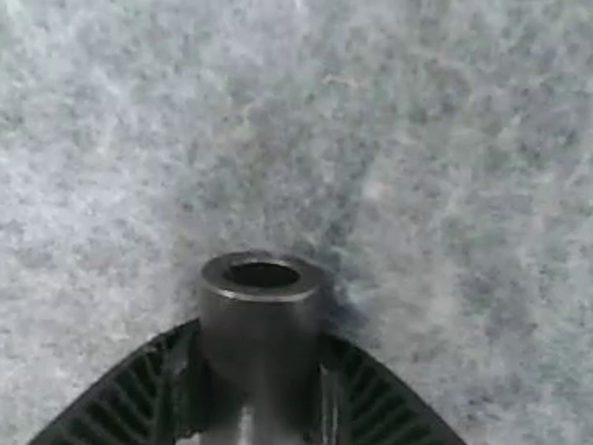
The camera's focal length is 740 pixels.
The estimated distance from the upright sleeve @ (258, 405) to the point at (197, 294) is 1.9 centimetres.
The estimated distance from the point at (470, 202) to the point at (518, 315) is 2.2 centimetres.
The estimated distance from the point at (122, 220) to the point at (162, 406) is 3.2 centimetres.
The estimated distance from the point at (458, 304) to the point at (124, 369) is 5.5 centimetres.
